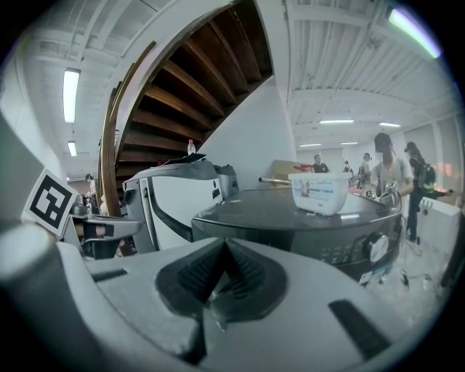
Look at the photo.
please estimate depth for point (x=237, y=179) Roughly 1.72m.
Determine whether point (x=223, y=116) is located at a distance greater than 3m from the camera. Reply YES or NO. NO.
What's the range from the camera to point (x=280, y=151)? Roughly 1.52m.
